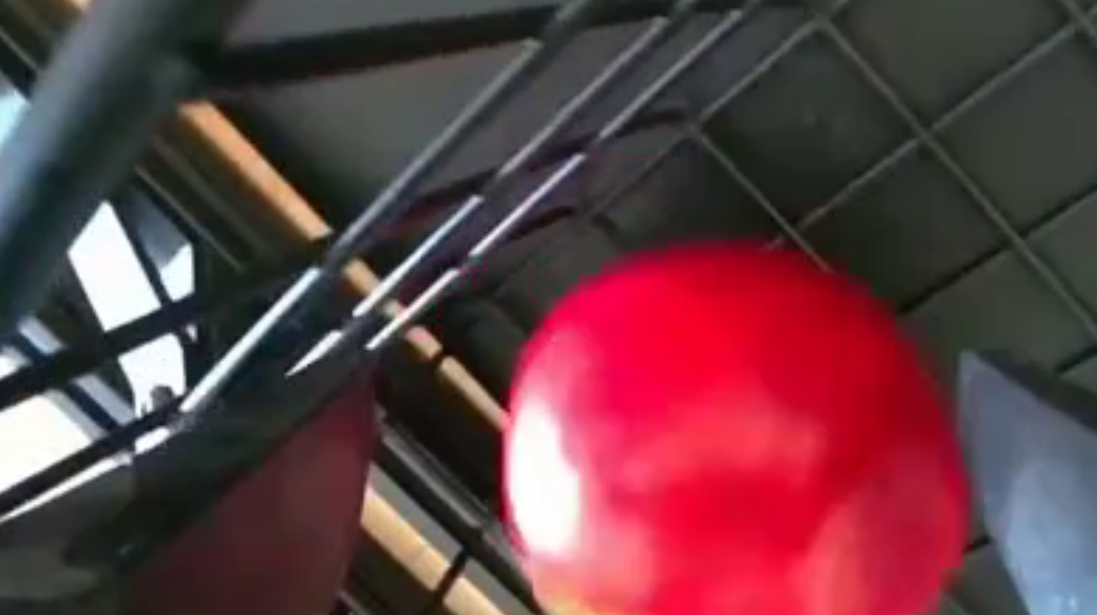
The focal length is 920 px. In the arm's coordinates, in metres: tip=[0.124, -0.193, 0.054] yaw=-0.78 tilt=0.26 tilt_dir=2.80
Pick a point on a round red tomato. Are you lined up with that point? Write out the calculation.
Round red tomato: pixel (734, 472)
Spot straight below the gripper: (699, 278)
Offset right in the image ~ 0.008 m
Offset up in the image ~ -0.018 m
Image right, in the arm's axes = (cos(yaw), sin(yaw)) = (cos(-0.78), sin(-0.78)) = (0.711, -0.703)
Image up, in the arm's axes = (-sin(yaw), cos(yaw)) = (0.703, 0.711)
Move = offset right * image right + offset up * image up = 0.008 * (0.711, -0.703) + (-0.018) * (0.703, 0.711) = (-0.007, -0.018) m
Goal = tip + move = (0.124, -0.193) + (-0.007, -0.018) = (0.117, -0.211) m
Distance to move = sqrt((-0.007)**2 + (-0.018)**2) = 0.019 m
Lined up (within 0.02 m)? 0.019 < 0.02, so yes
